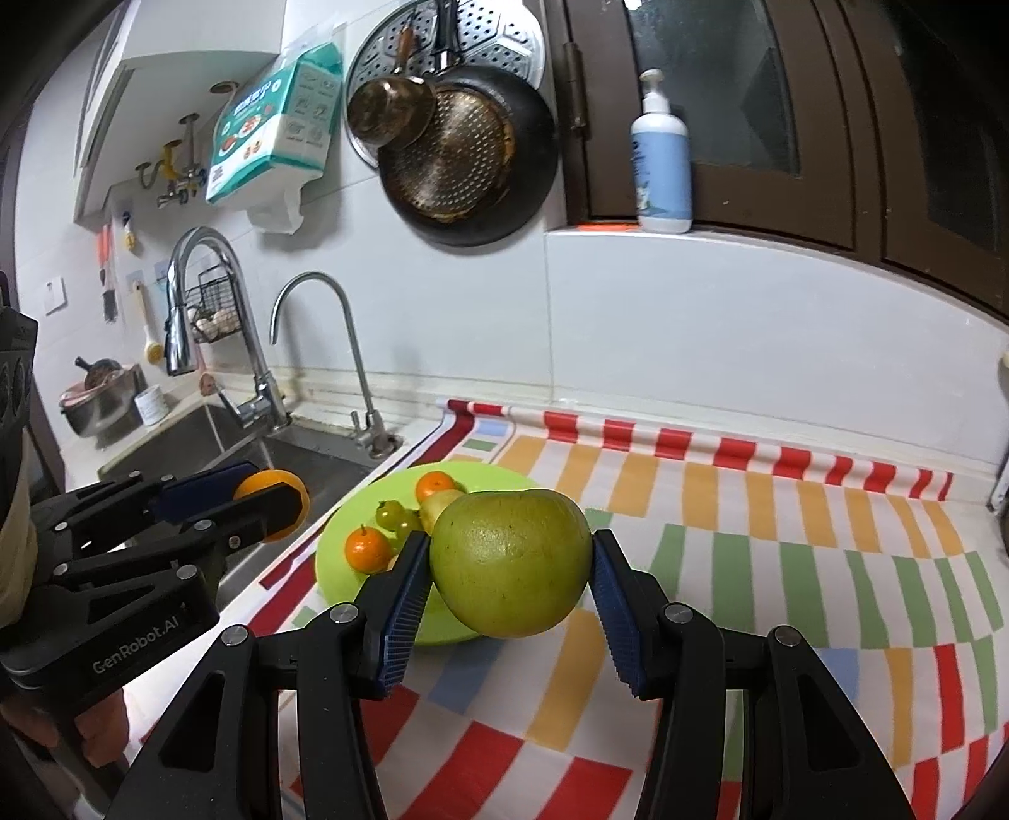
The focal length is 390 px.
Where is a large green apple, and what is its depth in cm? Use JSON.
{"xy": [509, 556], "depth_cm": 9.7}
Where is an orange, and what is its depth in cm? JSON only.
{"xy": [366, 547], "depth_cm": 29.3}
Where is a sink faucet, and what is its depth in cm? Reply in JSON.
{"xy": [373, 436], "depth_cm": 49.8}
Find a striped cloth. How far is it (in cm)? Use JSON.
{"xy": [559, 744], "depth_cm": 18.0}
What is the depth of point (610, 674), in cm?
21.9
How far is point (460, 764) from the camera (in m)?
0.170
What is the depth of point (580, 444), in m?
0.470
